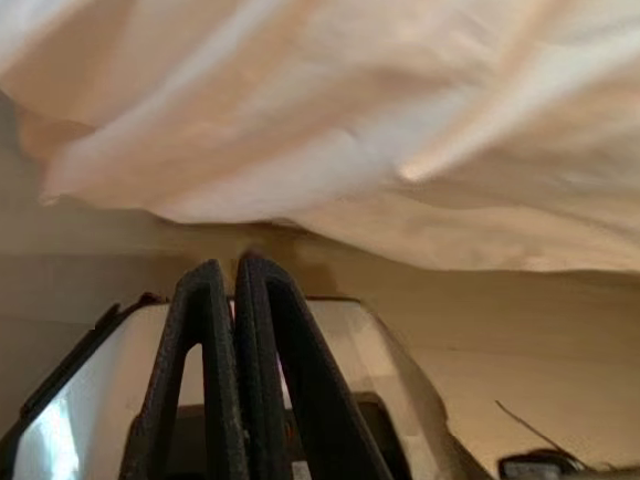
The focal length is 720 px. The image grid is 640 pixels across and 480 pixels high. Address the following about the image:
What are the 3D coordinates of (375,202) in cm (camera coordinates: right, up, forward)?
(4.0, 2.8, 59.8)

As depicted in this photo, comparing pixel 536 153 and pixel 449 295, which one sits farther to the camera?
pixel 449 295

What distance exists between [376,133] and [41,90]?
16.4 centimetres

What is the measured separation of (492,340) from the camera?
1162 mm

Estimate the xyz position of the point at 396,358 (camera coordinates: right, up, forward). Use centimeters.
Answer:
(6.9, -11.3, 69.7)

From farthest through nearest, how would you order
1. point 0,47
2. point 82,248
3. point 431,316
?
point 431,316 > point 82,248 > point 0,47

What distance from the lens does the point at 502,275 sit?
1.197 meters

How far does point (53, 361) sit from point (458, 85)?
2.007 ft

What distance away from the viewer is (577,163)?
438mm

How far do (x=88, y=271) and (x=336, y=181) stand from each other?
21.45 inches

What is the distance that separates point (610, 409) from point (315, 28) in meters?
1.134

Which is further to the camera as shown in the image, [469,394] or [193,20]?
[469,394]

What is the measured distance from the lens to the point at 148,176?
1.270 ft

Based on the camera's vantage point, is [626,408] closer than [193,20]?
No

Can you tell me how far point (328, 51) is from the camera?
0.322 m

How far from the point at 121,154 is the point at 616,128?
0.837 ft

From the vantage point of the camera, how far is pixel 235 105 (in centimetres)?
34.5

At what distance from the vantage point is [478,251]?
26.80 inches

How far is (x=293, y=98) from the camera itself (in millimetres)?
342

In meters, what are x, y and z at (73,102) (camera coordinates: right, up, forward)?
(-0.123, 0.070, 0.350)

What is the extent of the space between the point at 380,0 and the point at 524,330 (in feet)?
3.179

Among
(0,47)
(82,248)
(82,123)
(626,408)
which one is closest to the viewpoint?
(0,47)

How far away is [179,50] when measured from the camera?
0.317 meters
